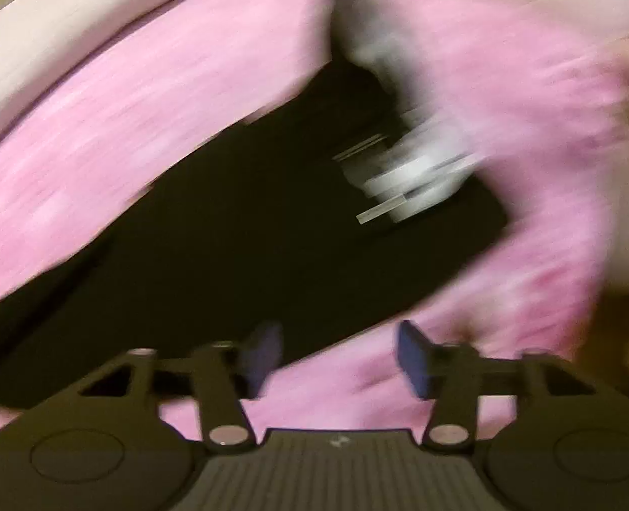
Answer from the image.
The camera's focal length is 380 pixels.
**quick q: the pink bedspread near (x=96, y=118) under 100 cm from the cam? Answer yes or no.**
Yes

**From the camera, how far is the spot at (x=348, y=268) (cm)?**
From the lens, the spot at (x=348, y=268) is about 36.2 cm away.

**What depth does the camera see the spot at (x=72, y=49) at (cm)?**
The distance between the lens and the spot at (x=72, y=49) is 56.3 cm.

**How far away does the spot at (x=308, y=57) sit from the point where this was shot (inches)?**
Relative to the camera, the spot at (x=308, y=57) sits at a depth of 21.6 in.

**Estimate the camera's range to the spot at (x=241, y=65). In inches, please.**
Looking through the camera, the spot at (x=241, y=65) is about 21.4 in away.

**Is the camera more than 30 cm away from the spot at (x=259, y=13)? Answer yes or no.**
Yes

